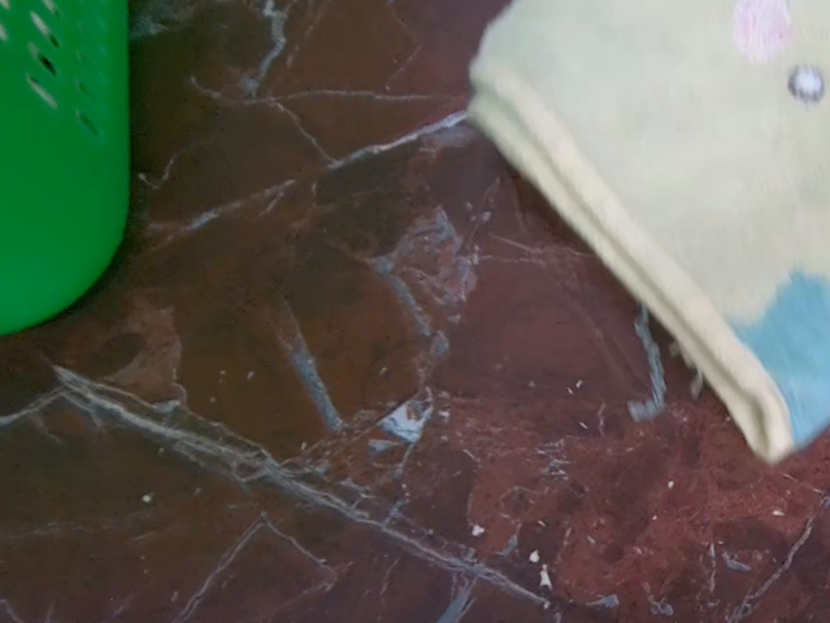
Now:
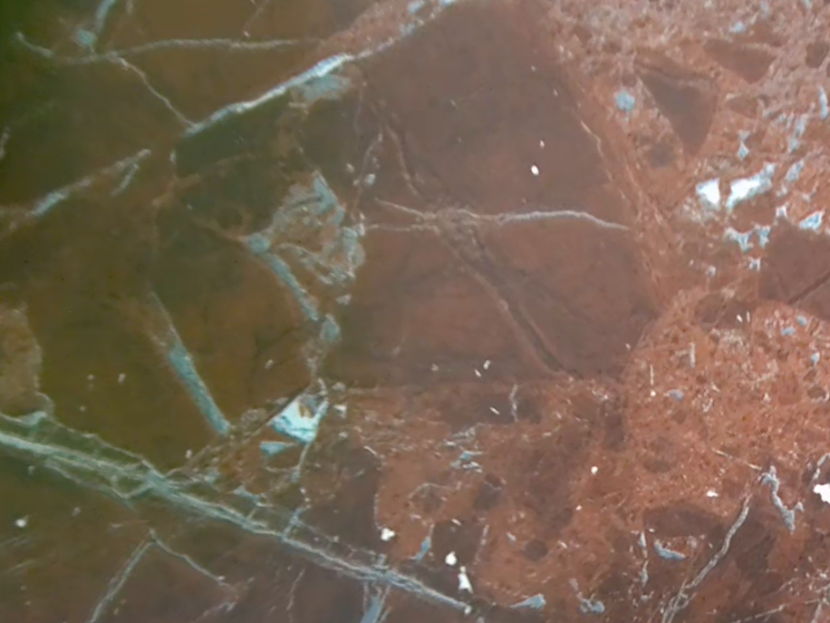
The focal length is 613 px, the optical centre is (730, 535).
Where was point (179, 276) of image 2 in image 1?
[310, 289]
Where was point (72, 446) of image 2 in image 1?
[200, 433]
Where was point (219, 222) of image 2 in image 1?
[350, 245]
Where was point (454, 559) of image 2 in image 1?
[537, 557]
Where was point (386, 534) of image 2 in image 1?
[477, 530]
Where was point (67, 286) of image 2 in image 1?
[211, 292]
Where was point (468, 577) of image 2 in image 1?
[549, 574]
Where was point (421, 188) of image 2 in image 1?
[531, 226]
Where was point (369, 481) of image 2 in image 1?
[465, 481]
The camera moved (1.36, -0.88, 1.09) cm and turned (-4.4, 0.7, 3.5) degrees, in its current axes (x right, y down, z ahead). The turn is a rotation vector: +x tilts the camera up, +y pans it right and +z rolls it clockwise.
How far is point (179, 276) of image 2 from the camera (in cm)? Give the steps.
In image 1: (310, 289)
Lens distortion: small, but non-square pixels can throw off triangulation
Depth by eye ≈ 14.4 cm
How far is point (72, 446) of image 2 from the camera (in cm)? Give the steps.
In image 1: (200, 433)
Lens distortion: small
With the camera's turn undone = (200, 433) rotated by (4.4, -0.7, -3.5) degrees = (172, 416)
Shift in x = 172 - 72 = 100 px
Pixels from centre = 172 - 730 = -558 px
Depth = (focal length · move right - pixels from centre · move ahead) / shift = (613 · 1.36 - (-558) · 1.09) / 100 = (833.68 - (-608.22)) / 100 = 1441.9 / 100 = 14.4 cm
